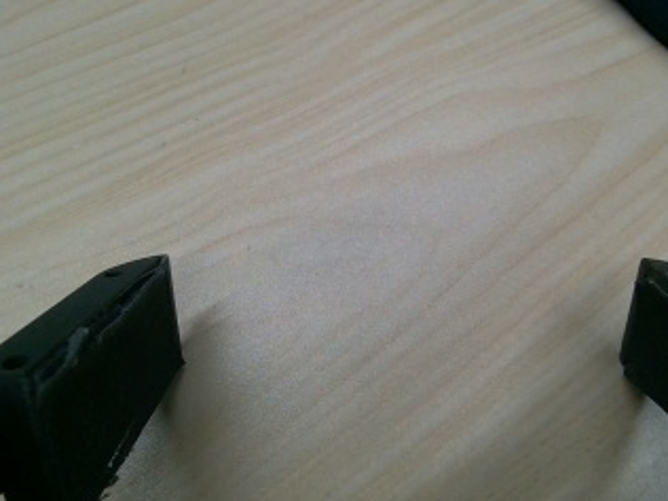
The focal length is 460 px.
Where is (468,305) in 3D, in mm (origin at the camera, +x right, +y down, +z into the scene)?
(31, 13, 103)

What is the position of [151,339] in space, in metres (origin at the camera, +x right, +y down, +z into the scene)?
(-0.031, 0.015, 0.080)

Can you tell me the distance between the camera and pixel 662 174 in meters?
0.12

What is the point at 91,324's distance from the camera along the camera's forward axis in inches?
2.67

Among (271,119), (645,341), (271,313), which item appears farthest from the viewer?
(271,119)

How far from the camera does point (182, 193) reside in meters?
0.12

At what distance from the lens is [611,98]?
12.8 centimetres

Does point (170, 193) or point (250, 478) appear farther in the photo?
point (170, 193)

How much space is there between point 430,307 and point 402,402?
2.2 cm

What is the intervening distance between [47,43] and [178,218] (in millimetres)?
82

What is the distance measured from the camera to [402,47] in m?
0.14

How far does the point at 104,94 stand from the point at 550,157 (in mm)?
128

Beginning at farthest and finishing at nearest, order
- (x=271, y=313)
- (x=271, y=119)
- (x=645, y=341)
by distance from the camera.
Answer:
(x=271, y=119) > (x=271, y=313) > (x=645, y=341)

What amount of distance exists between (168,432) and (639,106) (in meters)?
0.15

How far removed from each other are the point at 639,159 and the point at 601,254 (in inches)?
1.29

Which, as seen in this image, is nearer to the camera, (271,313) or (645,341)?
(645,341)

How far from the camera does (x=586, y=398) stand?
0.304ft

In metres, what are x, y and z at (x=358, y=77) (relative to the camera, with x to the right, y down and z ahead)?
(0.007, -0.051, 0.136)

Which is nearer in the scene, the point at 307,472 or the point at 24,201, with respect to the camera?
the point at 307,472

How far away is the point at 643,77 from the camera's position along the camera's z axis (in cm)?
13.1

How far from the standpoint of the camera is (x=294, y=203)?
118mm

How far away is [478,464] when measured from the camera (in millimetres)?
89
